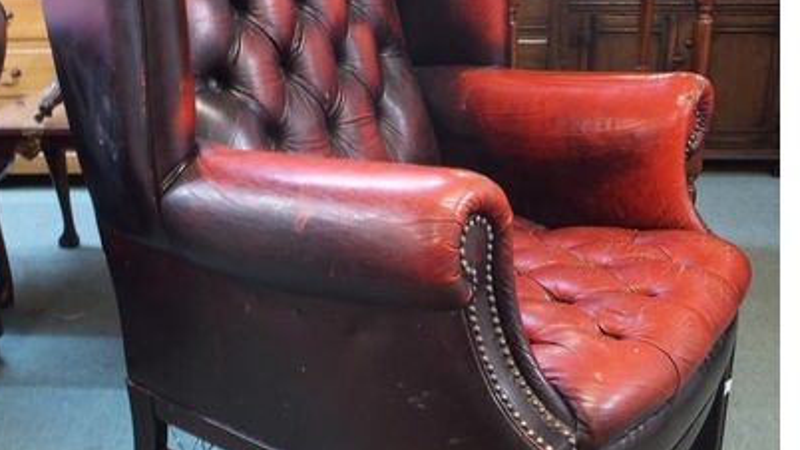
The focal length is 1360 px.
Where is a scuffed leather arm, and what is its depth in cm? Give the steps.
Position in the image: (333, 225)
Endpoints: (162, 206), (504, 229)
Size in the image = √((504 − 162)² + (229 − 206)²) = 343 px
Actual size ≈ 40.5 cm
Distance = focal length × actual size ÷ size in the image = 1360 × 40.5 ÷ 343 = 160.6 cm
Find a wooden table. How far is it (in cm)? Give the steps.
Position in the image: (0, 156)
Endpoints: (8, 305), (26, 96)
Size in the image = √((26 − 8)² + (305 − 96)²) = 210 px
Actual size ≈ 43.0 cm
Distance = focal length × actual size ÷ size in the image = 1360 × 43.0 ÷ 210 = 278.5 cm
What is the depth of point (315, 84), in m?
2.090
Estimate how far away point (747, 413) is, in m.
2.392
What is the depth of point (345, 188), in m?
1.593
